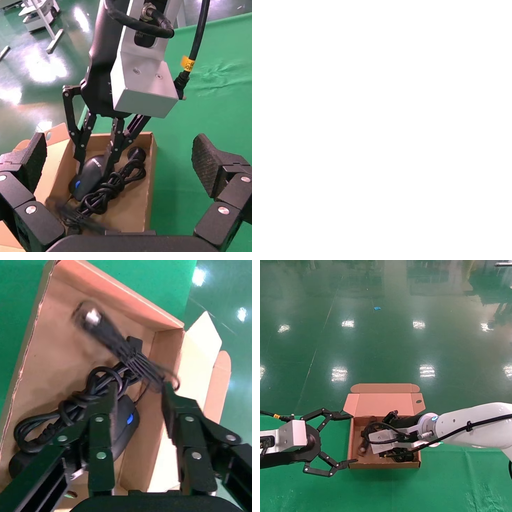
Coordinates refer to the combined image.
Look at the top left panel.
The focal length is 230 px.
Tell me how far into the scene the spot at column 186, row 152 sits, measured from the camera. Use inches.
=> Roughly 18 inches from the viewpoint.
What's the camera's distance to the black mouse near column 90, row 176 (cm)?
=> The depth is 43 centimeters.
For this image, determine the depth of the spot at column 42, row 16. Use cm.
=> Somewhere near 266 centimeters.
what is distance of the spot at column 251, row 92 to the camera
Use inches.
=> Around 20 inches.
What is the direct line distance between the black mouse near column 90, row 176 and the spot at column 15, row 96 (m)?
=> Looks like 2.17 meters.
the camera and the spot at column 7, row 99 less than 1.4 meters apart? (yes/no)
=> no
